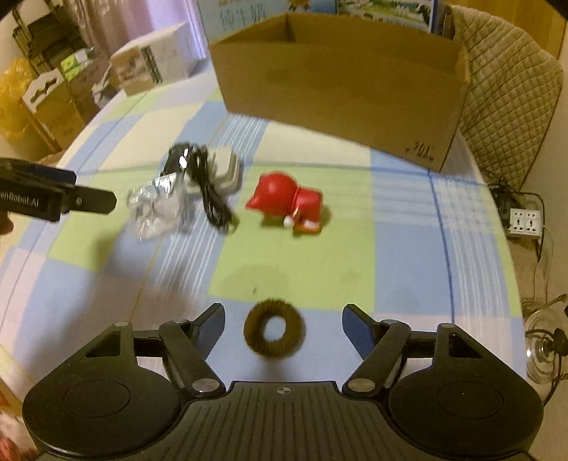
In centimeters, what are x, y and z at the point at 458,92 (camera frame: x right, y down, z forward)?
(16.6, -14.7, 18.1)

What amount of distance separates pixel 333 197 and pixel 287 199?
6.2cm

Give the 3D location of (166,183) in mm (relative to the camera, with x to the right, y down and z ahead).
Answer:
(-136, -72, 283)

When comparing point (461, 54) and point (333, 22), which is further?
point (333, 22)

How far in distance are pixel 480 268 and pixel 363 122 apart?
209mm

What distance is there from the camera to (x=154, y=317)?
0.222 metres

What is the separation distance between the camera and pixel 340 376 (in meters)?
0.182

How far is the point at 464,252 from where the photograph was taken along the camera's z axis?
0.222 m

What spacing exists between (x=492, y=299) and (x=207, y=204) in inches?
11.65

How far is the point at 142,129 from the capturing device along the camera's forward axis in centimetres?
41.0

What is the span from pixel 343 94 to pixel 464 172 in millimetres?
184

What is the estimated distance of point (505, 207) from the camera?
514mm

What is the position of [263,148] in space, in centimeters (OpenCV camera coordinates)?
(-2.6, -12.6, 32.9)

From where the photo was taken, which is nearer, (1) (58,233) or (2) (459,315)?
(2) (459,315)

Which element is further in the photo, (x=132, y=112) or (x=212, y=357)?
(x=132, y=112)

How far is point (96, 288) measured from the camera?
0.245 m

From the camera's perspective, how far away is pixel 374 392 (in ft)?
0.178

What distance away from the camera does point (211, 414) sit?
46mm

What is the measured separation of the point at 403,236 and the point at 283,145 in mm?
190

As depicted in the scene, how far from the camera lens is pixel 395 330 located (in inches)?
3.37

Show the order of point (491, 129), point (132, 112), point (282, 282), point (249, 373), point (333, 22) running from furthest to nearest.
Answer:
point (491, 129)
point (132, 112)
point (333, 22)
point (282, 282)
point (249, 373)

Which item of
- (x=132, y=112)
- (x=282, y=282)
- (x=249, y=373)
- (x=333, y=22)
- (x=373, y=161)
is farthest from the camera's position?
(x=132, y=112)

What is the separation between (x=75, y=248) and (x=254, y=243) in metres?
0.258
